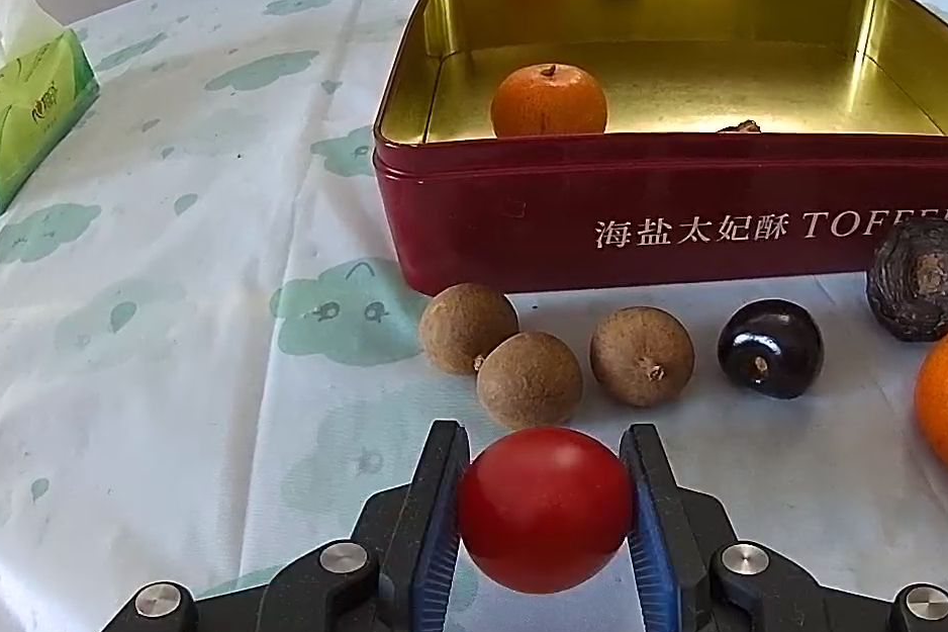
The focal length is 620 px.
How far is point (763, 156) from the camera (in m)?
0.155
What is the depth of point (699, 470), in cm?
14.1
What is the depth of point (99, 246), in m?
0.215
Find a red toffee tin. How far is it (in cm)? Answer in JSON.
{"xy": [721, 211], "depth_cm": 16.7}
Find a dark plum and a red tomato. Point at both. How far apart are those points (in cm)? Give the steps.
Dark plum: at (770, 349), depth: about 14.5 cm
Red tomato: at (543, 510), depth: about 9.7 cm
Gap in the image plane: about 5.9 cm
Depth gap = 14.5 - 9.7 = 4.8 cm
Straight-line distance = sqrt(gap in the image plane^2 + depth gap^2) = sqrt(5.9^2 + 4.8^2) = 7.6 cm
